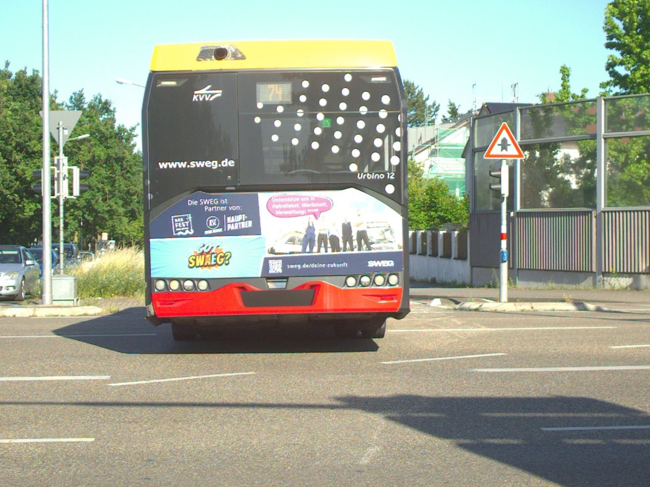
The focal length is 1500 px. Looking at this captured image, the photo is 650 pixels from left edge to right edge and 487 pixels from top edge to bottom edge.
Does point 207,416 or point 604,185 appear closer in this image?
point 207,416

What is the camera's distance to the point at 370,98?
13.9 metres

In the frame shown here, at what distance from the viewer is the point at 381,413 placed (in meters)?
10.9

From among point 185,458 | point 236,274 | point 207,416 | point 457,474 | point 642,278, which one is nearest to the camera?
point 457,474

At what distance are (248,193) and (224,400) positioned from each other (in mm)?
2821

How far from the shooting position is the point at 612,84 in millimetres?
44262

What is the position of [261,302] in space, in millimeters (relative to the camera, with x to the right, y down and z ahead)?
(-588, 542, 13763)

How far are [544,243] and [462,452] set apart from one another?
35.8m

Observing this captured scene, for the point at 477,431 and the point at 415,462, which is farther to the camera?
the point at 477,431

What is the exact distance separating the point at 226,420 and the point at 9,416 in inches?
64.8

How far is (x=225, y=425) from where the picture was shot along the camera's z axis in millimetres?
10422

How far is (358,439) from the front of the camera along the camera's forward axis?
32.5ft

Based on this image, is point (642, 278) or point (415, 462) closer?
point (415, 462)

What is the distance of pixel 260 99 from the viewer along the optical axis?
1388 centimetres

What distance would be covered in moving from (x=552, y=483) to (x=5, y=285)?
3071cm

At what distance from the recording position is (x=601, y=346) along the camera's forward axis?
52.2 feet

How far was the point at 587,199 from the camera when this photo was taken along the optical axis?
43317 millimetres

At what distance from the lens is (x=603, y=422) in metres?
10.5

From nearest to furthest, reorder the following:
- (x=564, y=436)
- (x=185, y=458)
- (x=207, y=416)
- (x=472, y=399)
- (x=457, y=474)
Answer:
(x=457, y=474) < (x=185, y=458) < (x=564, y=436) < (x=207, y=416) < (x=472, y=399)

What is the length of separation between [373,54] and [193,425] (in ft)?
15.9

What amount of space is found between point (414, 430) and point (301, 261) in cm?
407

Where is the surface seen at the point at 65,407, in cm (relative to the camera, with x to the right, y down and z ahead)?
(-196, 123, 1132)

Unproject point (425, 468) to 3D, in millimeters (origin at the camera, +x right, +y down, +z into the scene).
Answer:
(593, 1312, 8816)
